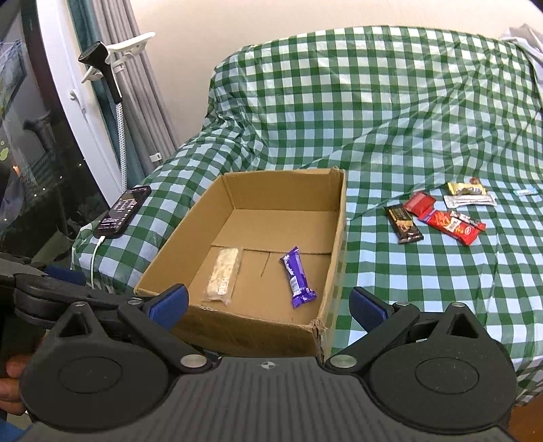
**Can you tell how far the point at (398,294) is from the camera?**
About 14.8 inches.

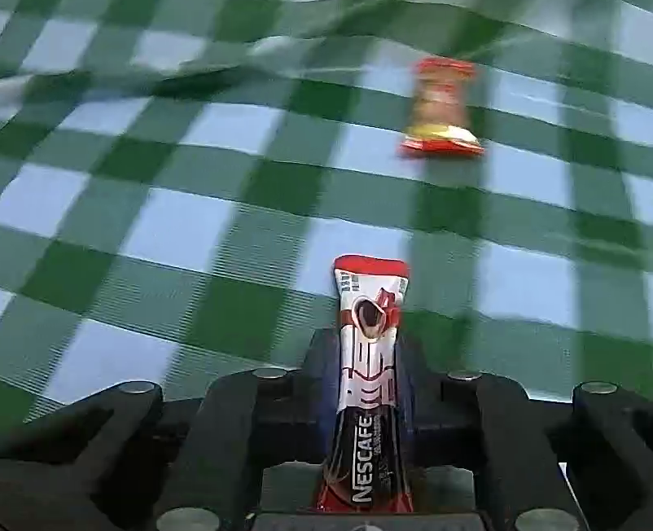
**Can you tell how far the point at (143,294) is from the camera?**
About 7.1 inches.

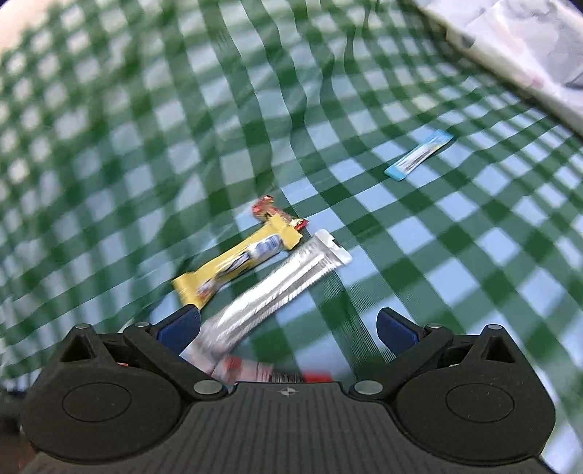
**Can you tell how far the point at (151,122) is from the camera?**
About 10.1 inches.

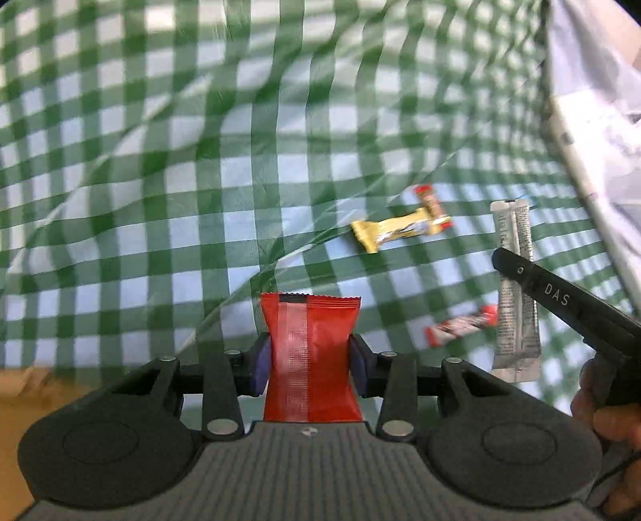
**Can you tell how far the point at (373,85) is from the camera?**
About 11.4 inches.

